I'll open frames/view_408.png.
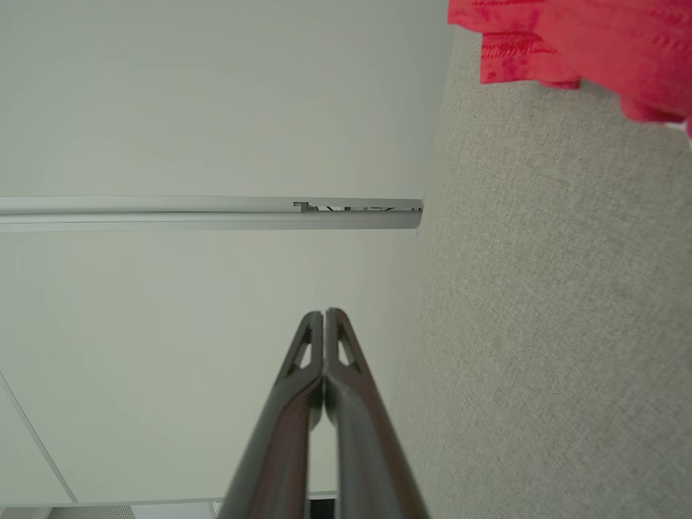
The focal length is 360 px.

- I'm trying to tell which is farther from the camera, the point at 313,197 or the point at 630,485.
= point at 313,197
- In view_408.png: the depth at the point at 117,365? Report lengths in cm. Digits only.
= 52.6
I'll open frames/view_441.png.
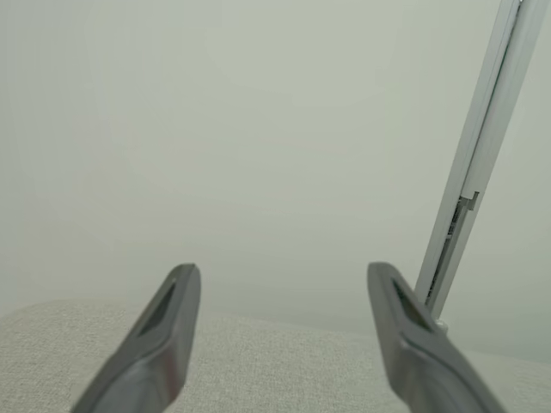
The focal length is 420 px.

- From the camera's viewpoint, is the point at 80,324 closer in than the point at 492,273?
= yes
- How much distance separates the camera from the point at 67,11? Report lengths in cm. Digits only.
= 69.0
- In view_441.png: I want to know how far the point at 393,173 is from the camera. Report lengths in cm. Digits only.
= 72.9
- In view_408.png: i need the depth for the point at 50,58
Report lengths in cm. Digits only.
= 38.6
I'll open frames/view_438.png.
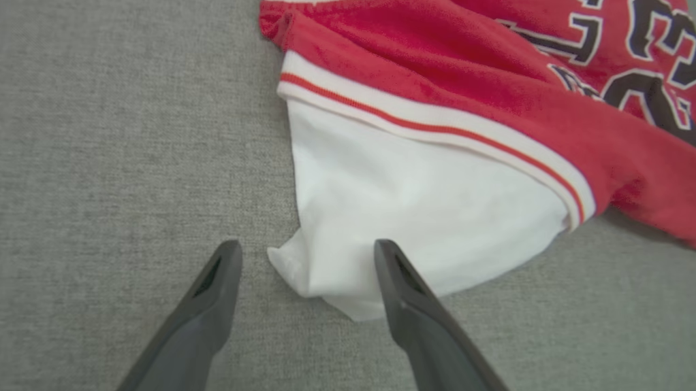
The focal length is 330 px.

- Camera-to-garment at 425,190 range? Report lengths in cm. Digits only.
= 13.5
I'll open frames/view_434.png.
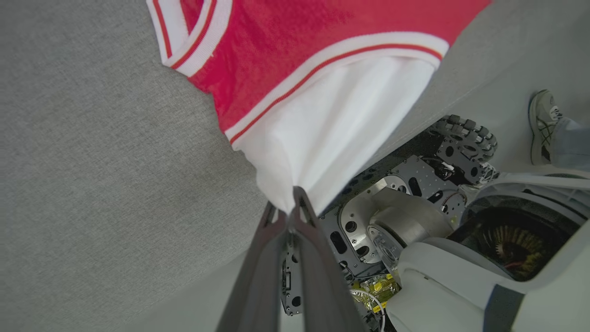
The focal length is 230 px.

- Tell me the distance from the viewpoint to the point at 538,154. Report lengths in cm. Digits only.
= 61.9
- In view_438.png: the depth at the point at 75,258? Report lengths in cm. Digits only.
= 9.4
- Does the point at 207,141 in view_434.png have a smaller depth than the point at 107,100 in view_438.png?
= no
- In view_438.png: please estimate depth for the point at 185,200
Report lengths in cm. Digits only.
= 11.2
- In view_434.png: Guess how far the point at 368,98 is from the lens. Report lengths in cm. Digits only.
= 13.8
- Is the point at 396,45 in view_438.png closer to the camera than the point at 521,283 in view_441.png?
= yes
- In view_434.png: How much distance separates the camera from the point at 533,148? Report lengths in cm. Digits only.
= 61.3
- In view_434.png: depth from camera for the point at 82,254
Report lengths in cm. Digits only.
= 17.4
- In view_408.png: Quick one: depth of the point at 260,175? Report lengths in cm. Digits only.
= 45.7
